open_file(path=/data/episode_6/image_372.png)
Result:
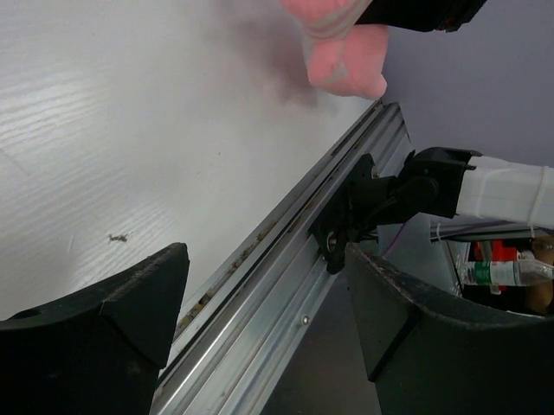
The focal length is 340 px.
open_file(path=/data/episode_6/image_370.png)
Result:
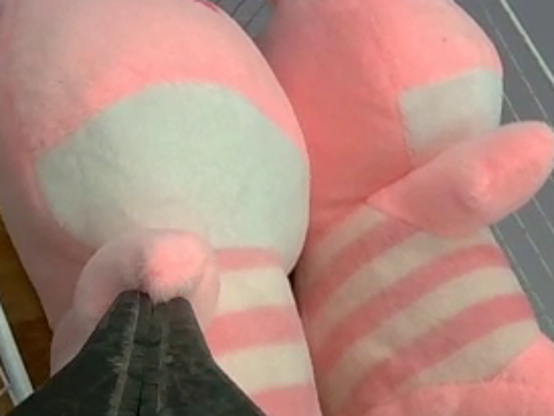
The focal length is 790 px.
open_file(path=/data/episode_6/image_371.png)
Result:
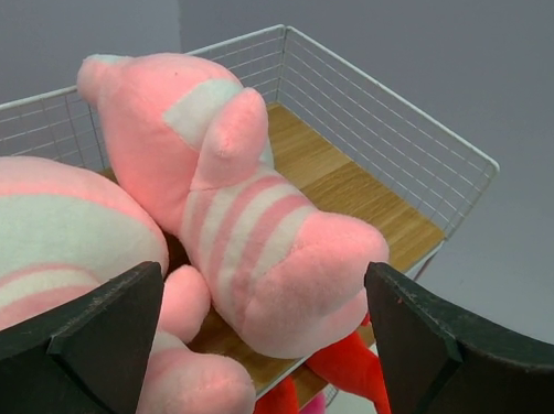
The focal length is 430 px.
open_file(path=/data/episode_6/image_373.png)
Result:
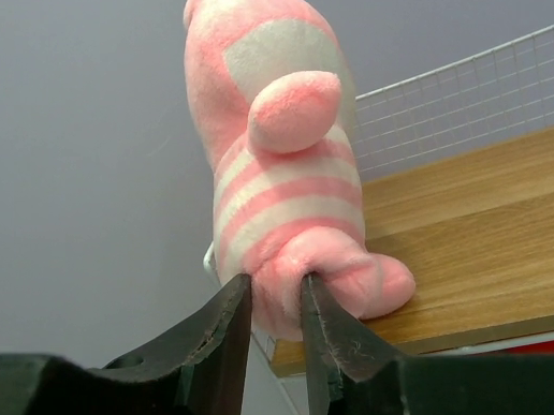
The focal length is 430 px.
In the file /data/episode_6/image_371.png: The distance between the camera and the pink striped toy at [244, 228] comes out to 18.9 centimeters.
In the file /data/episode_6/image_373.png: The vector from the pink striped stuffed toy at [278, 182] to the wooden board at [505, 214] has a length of 15.0 centimeters.
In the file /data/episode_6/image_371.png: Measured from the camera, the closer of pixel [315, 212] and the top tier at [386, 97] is pixel [315, 212].
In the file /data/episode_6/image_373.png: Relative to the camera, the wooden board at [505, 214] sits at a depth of 23.7 centimeters.
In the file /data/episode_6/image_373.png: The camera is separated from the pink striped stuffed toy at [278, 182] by 16.4 centimeters.
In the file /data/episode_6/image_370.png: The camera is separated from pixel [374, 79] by 23.8 centimeters.
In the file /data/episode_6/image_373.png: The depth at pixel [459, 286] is 20.2 centimeters.
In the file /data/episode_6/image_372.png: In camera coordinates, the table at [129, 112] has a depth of 23.6 centimeters.
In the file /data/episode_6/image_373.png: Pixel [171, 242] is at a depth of 44.3 centimeters.
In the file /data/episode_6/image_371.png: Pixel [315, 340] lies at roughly 20.3 centimeters from the camera.
